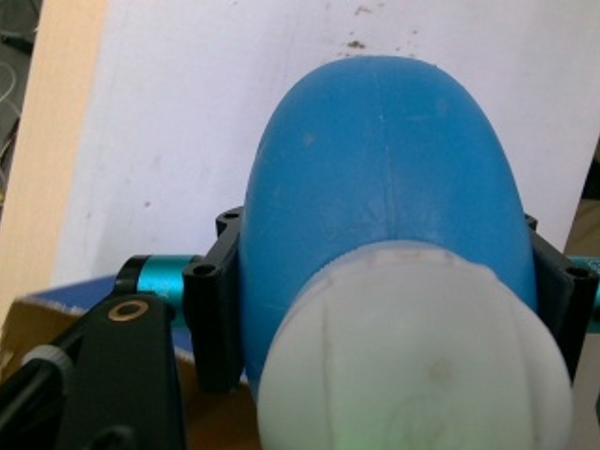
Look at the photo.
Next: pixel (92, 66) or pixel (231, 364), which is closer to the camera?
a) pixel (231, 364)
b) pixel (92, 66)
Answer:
a
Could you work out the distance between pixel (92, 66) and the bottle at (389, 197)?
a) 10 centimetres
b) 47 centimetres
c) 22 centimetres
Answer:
b
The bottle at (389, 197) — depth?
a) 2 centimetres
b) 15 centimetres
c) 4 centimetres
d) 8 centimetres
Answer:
d
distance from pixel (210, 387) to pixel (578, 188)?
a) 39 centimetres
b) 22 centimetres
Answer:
a
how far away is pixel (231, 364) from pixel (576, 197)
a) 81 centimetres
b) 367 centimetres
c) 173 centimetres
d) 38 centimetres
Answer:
d
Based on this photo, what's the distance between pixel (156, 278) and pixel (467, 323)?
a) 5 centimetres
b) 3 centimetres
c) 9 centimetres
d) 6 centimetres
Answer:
d
